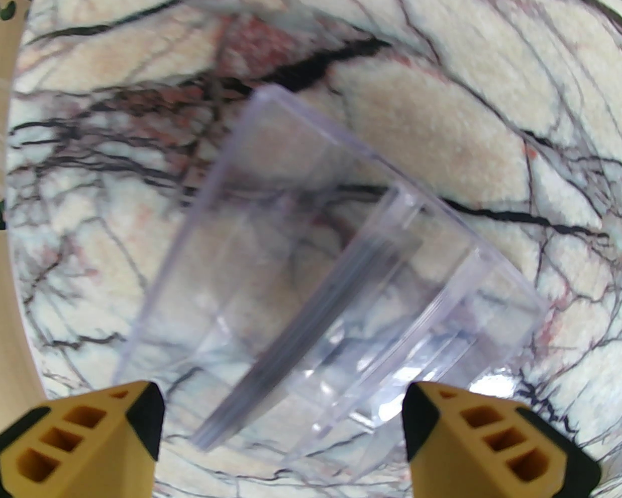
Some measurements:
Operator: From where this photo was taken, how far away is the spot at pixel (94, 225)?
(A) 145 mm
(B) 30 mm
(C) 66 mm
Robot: A
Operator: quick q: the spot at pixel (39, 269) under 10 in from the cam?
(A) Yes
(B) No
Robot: A
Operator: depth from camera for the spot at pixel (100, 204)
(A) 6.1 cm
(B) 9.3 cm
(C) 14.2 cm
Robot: C
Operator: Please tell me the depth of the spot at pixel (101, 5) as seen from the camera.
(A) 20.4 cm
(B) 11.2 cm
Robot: B
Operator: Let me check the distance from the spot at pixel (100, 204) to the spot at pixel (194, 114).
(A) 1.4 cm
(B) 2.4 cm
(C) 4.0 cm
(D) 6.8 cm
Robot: D
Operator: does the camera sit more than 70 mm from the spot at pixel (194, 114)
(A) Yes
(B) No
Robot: A
